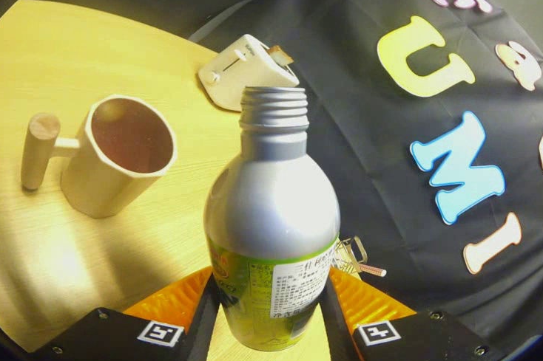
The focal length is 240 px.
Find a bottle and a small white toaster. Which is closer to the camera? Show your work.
Bottle: at (271, 224), depth ≈ 8.3 cm
Small white toaster: at (245, 71), depth ≈ 44.0 cm
Compare the depths: 8.3 < 44.0
Answer: bottle
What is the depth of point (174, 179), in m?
0.323
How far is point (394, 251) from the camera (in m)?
0.695
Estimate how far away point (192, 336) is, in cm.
7.1
